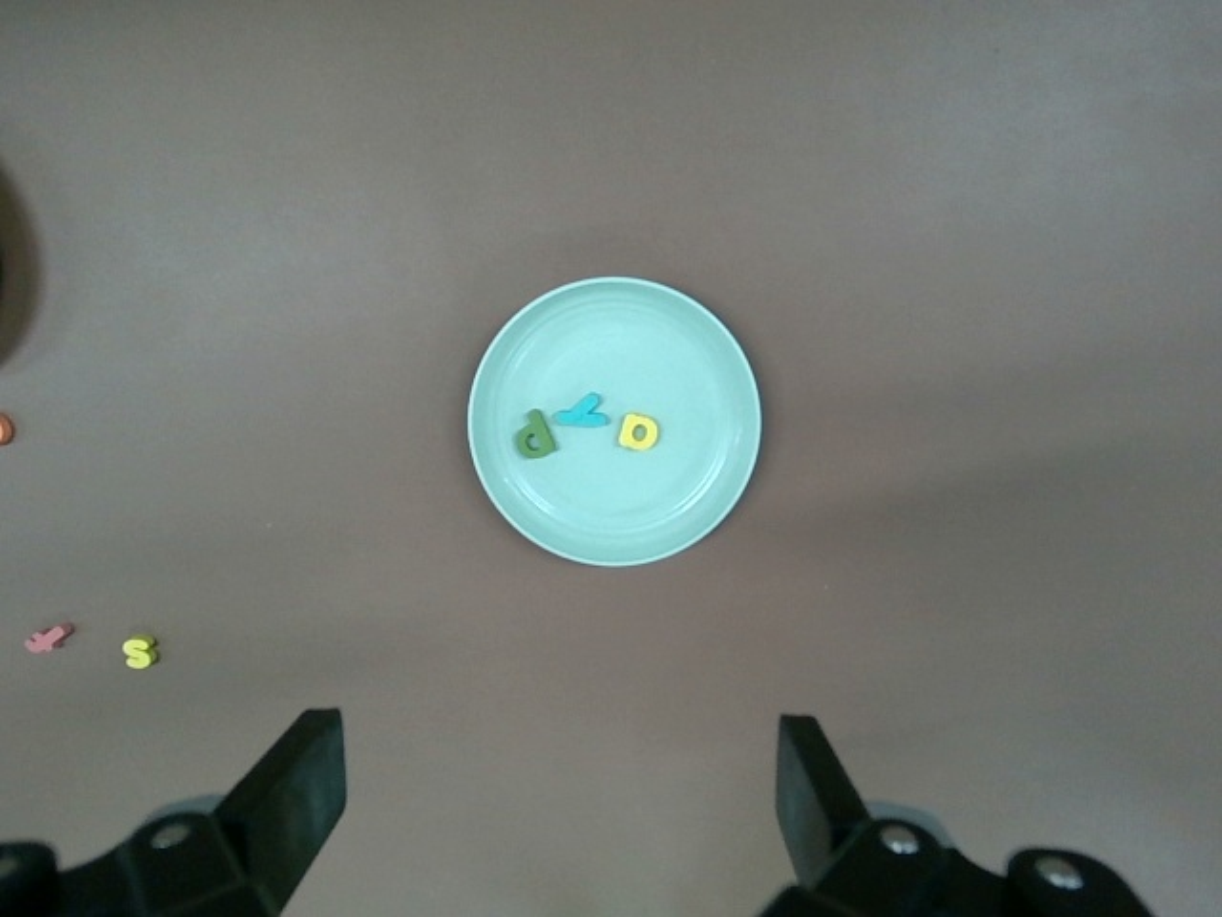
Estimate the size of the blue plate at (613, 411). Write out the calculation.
True size ≈ 19.8 cm
Edge pixels: (468, 421), (760, 421)
Size in pixels = 760 - 468 = 292 px
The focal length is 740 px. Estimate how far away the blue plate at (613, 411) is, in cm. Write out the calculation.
Distance from the camera = focal length × true size / size in pixels = 740 × 19.8 / 292 = 50.2 cm
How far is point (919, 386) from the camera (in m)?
0.518
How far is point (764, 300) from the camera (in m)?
0.506
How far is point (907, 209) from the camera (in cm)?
49.1
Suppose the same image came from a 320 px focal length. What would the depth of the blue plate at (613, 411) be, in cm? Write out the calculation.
Distance from the camera = focal length × true size / size in pixels = 320 × 19.8 / 292 = 21.7 cm
